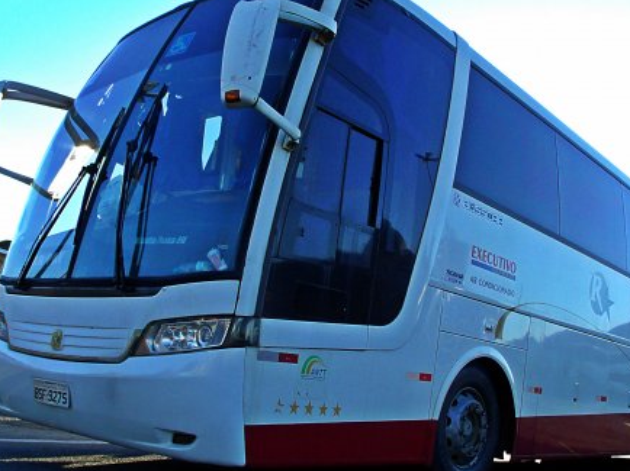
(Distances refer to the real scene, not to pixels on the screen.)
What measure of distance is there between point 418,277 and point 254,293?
5.11 feet

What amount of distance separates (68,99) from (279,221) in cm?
274

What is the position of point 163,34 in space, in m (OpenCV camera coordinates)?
(-1.12, -1.49, 5.66)

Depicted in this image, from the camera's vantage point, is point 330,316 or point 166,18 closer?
point 330,316

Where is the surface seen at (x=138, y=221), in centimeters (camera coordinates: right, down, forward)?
(-108, -9, 466)

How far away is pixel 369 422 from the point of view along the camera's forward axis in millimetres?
4838

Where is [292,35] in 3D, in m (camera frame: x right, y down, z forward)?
(-0.14, -1.26, 4.80)

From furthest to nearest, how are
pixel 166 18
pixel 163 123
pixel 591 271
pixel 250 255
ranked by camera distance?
1. pixel 591 271
2. pixel 166 18
3. pixel 163 123
4. pixel 250 255

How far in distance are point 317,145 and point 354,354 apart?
4.37ft

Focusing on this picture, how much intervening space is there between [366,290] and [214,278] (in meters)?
1.13

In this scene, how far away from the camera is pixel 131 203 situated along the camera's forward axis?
4746 mm

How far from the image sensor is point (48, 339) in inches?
190

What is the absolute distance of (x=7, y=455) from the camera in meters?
5.53

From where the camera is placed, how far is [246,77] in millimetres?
4054

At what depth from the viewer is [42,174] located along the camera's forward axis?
5.71m

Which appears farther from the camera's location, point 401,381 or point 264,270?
point 401,381

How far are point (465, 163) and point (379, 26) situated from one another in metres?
1.35

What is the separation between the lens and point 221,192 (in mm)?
4478

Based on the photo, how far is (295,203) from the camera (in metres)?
4.49

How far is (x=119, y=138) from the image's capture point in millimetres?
5154

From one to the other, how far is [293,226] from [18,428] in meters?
4.61

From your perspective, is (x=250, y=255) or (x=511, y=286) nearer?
(x=250, y=255)

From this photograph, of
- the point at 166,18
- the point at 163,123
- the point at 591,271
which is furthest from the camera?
the point at 591,271
